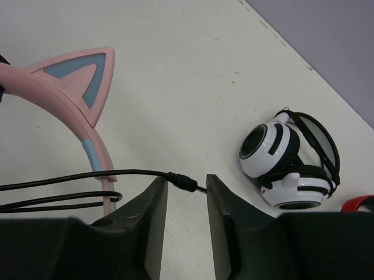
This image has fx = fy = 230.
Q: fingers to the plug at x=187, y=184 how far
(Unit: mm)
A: 9
